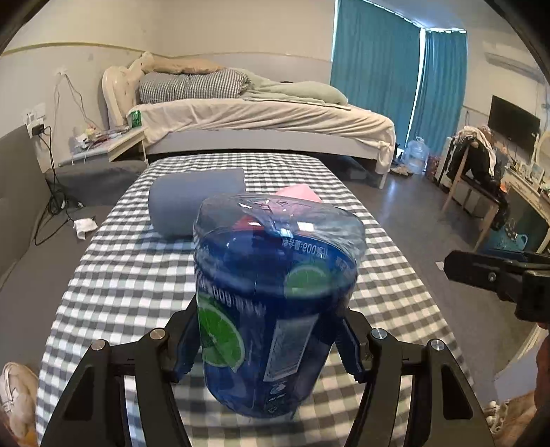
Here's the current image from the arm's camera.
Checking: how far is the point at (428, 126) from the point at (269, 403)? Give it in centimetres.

Best guess: 381.7 centimeters.

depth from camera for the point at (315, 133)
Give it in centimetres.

About 136.5 centimeters.

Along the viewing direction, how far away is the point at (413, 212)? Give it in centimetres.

It's roughly 143.5 centimeters from the lens.

